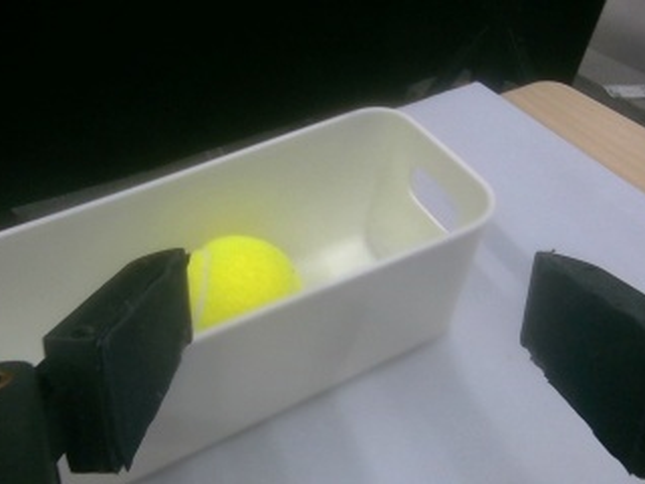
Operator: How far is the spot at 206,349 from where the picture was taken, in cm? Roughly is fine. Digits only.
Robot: 15
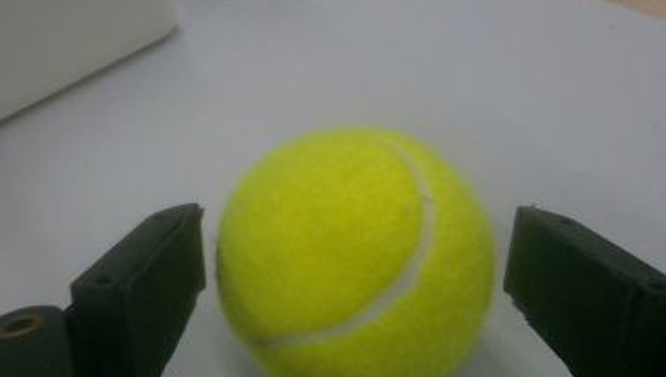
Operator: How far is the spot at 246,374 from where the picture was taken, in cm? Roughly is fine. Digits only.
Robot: 12
